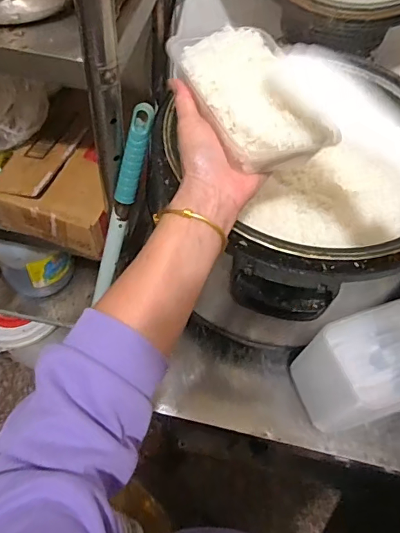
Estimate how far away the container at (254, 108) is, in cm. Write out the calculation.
Edges: (215, 31), (295, 163)
Real span ~ 13.1 cm
Span in pixels = sqrt((295 - 215)**2 + (163 - 31)**2) = 154 px
Focal length ~ 460 px
Distance from the camera = focal length * real span / span in pixels = 460 * 13.1 / 154 = 39.1 cm
